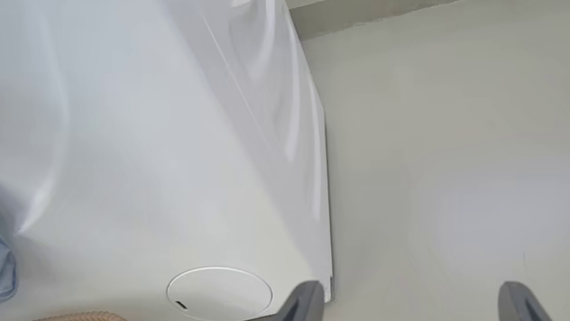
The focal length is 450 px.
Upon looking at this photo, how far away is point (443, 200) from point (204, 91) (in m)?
0.361

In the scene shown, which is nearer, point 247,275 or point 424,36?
point 247,275

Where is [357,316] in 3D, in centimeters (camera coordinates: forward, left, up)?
(48.4, -7.8, -17.5)

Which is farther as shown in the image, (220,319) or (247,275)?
(220,319)

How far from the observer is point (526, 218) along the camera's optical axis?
1.607ft

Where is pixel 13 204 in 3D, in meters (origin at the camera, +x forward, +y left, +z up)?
(0.418, 0.216, -0.038)

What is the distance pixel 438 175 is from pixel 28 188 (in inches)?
17.87

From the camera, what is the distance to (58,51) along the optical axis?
1.033ft

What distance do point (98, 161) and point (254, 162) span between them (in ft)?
0.362

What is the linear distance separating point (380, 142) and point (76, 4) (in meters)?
0.482

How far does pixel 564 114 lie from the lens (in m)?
0.596

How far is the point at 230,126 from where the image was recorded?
34.4 cm

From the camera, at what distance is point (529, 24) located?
80.3 cm

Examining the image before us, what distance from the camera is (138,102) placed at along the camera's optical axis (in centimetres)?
33.3

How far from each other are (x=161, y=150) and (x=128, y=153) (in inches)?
0.93

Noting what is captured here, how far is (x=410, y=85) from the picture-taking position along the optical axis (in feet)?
2.559

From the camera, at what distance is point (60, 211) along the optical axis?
40.4cm

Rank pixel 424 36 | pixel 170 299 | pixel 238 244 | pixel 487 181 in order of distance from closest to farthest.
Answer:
pixel 238 244, pixel 170 299, pixel 487 181, pixel 424 36

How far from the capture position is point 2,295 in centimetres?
41.4

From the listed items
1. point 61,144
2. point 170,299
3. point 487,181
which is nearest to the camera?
point 61,144

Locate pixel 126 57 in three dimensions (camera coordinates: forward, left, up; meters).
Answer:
(0.312, 0.093, 0.061)

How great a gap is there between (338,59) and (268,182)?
0.602m

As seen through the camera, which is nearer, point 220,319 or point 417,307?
point 417,307
